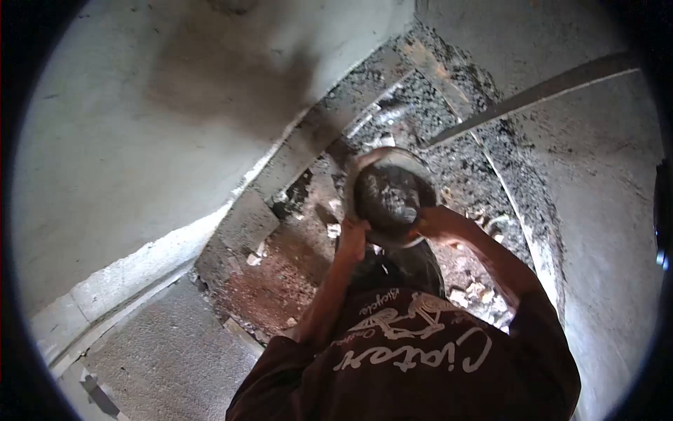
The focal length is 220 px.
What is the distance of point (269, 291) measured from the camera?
1723 millimetres

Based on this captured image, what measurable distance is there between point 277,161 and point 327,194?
0.41 metres

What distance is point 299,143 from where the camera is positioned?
1.29m

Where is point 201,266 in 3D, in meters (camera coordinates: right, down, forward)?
(-1.649, 0.617, 2.092)

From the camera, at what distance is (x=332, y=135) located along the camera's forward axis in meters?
1.23

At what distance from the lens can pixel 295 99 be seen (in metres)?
0.92

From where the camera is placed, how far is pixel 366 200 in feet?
1.88

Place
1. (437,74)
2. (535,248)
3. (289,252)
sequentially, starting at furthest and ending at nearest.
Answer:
1. (289,252)
2. (535,248)
3. (437,74)

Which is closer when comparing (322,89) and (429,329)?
(429,329)

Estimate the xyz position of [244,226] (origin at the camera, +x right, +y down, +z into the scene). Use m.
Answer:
(-0.812, 0.101, 1.663)

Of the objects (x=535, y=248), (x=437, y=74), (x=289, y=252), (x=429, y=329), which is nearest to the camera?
(x=429, y=329)

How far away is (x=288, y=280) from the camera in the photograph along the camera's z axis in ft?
5.52

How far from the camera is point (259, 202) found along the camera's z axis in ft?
5.06

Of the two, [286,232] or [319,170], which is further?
[286,232]

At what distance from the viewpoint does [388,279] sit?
0.56 metres

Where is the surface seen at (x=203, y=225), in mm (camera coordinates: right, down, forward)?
(-1065, 86, 1410)

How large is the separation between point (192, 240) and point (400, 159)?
1.66 m

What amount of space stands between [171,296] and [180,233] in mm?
1338

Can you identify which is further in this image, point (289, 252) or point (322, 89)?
point (289, 252)

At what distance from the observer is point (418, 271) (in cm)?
58.2

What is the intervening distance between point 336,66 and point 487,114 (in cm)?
68.1

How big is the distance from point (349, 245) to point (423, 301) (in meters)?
0.20

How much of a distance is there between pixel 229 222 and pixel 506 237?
7.126ft
